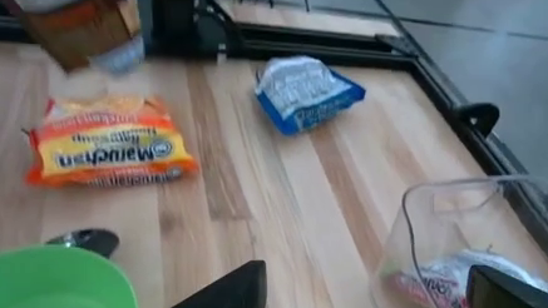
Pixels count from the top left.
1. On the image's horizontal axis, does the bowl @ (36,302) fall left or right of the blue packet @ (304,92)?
left
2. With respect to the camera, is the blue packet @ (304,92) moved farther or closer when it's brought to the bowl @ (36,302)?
closer
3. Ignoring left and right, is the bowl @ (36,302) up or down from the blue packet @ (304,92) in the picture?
down
